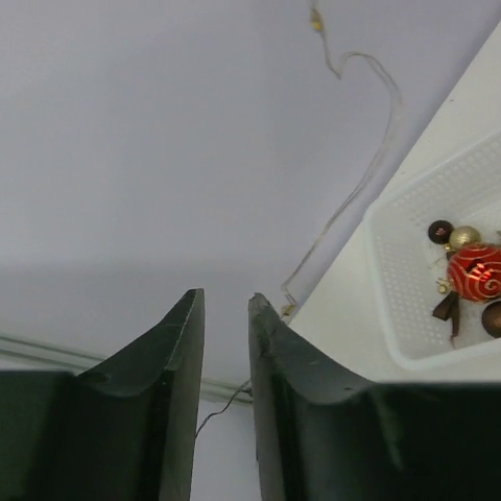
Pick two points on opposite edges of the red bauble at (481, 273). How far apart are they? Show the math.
Real size ≈ 7.1 cm
Opposite edges: (464, 248), (497, 298)
Size in pixels = √((497 - 464)² + (298 - 248)²) = 60 px
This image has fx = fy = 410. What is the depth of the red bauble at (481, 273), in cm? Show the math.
Depth = focal length × real size / size in pixels = 410 × 7.1 / 60 = 48.5 cm
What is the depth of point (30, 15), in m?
0.491
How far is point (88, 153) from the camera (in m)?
0.583
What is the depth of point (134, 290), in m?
0.707
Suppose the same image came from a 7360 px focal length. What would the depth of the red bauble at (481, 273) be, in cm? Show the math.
Depth = focal length × real size / size in pixels = 7360 × 7.1 / 60 = 870.9 cm
